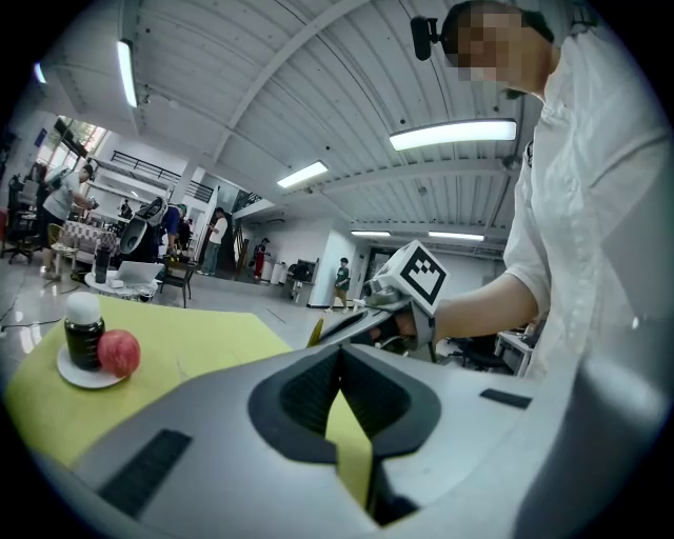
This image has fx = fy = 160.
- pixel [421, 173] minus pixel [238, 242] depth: -9.6 ft
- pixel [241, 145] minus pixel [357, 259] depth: -8.6 ft
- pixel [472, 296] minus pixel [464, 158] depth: -3.9 ft
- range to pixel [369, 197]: 9.6 ft
